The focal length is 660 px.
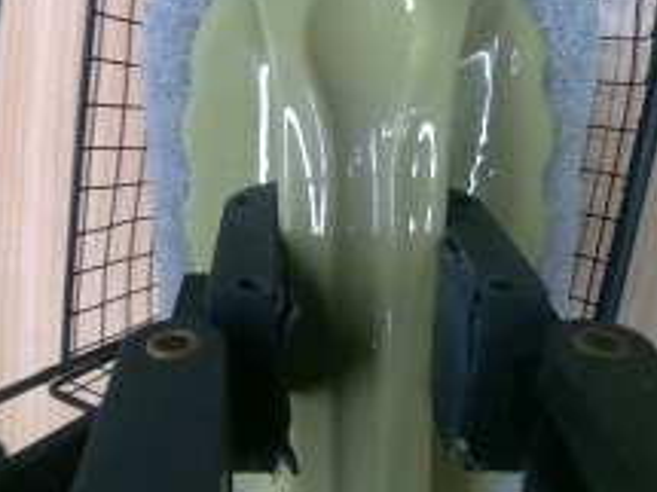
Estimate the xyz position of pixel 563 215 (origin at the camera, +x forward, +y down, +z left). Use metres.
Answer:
(0.122, -0.006, -0.042)

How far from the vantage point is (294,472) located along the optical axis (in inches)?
3.62

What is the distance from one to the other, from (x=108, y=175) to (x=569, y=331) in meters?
0.24

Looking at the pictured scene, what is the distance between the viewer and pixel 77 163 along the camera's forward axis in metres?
0.19

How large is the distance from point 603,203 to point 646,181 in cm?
8.4

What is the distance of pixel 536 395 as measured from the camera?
78mm

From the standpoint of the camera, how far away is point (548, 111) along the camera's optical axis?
3.96 inches

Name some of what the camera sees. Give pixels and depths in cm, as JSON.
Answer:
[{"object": "scrubber", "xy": [377, 142], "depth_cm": 8.4}]

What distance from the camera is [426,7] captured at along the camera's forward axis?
8.1cm

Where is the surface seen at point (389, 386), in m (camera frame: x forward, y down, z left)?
(0.090, 0.018, -0.008)

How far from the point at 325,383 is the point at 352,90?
0.129ft

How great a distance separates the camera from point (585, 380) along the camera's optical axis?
6.8cm

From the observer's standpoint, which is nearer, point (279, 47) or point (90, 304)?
point (279, 47)

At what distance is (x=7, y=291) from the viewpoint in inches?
12.70

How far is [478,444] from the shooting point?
0.276 feet

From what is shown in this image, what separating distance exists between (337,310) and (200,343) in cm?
2.3

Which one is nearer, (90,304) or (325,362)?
(325,362)

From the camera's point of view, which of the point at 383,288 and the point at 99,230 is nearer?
the point at 383,288
